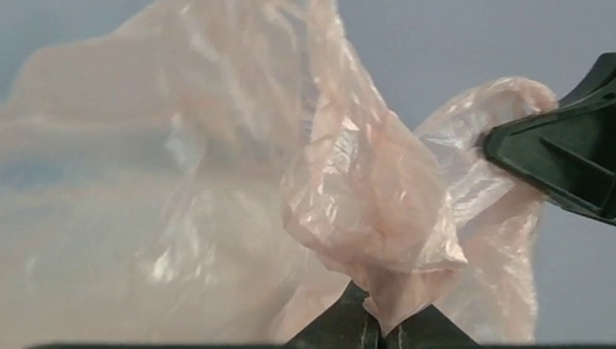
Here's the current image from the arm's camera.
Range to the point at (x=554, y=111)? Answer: ~0.279 m
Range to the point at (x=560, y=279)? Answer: ~0.810 m
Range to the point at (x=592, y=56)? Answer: ~0.706 m
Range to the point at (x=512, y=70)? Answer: ~0.772 m
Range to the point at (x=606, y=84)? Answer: ~0.291 m
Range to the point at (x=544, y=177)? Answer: ~0.278 m
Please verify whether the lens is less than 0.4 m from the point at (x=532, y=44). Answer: no
